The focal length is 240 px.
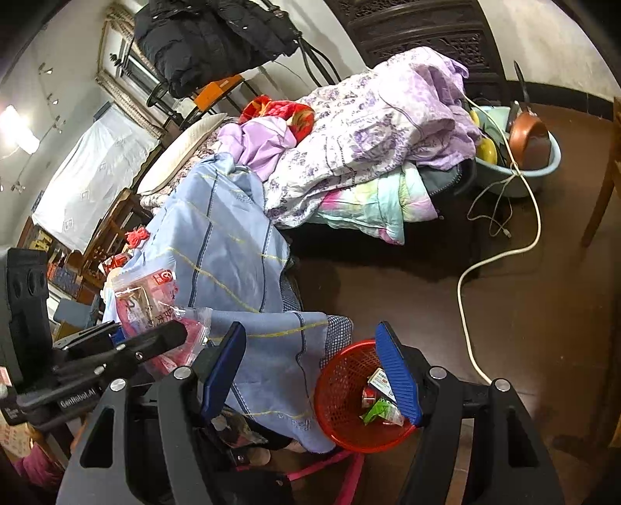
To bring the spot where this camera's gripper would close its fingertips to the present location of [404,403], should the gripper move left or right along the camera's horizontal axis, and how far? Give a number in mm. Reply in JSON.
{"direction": "right", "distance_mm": 34}

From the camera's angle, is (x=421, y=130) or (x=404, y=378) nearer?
(x=404, y=378)

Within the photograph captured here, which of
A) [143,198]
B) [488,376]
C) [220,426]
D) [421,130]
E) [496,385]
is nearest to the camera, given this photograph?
[496,385]

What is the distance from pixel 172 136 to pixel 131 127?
82.9cm

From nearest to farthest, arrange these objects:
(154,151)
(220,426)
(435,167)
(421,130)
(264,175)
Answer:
(220,426)
(421,130)
(435,167)
(264,175)
(154,151)

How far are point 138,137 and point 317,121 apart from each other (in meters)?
3.251

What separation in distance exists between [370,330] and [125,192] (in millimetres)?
2043

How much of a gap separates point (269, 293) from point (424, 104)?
1.496 feet

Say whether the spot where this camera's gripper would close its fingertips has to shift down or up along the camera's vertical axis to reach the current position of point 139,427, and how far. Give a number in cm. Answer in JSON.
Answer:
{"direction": "down", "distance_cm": 2.6}

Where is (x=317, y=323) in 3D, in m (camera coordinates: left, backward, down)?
(-0.009, -0.398, 0.099)

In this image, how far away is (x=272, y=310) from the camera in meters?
0.489

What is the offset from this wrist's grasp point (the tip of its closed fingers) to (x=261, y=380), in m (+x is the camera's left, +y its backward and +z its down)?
(0.069, -0.161, 0.119)

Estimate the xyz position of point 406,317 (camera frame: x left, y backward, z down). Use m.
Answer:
(-0.241, -0.571, 0.136)

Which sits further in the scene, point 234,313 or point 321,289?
point 321,289

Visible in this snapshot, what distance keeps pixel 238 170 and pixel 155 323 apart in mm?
531

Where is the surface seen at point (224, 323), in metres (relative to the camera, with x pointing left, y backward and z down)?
(0.113, -0.287, 0.076)

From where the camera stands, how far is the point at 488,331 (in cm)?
42.7

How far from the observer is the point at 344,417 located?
41.9 cm

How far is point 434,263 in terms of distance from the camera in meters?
0.595

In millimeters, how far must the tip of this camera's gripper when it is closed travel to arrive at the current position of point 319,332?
283

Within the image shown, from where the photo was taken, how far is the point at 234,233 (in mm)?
497

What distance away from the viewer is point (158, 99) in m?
1.338

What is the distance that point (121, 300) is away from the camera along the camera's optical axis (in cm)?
13.4

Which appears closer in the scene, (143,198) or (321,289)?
(321,289)

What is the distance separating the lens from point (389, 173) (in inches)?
15.52

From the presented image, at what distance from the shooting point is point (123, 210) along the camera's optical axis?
1456 millimetres

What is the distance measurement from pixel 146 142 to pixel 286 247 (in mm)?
3435
